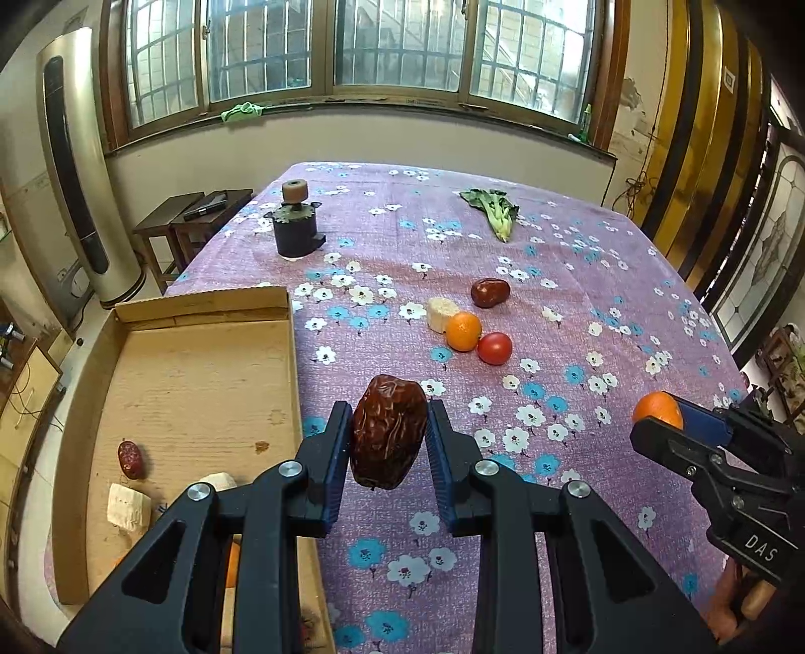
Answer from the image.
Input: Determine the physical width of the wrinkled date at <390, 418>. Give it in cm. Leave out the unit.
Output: 2.5
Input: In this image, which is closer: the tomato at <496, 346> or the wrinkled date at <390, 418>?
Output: wrinkled date
